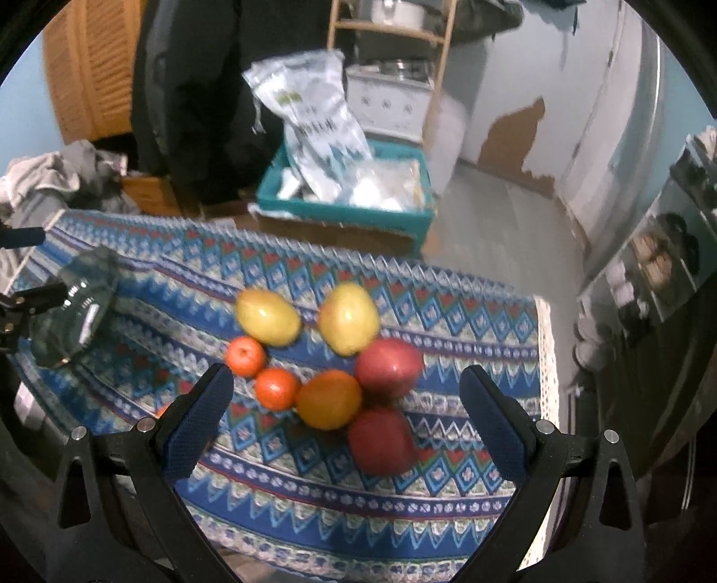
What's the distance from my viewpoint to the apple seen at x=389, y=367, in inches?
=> 10.0 inches
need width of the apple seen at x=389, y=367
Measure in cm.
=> 6.5 centimeters
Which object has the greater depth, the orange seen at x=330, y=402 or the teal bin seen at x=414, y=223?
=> The teal bin
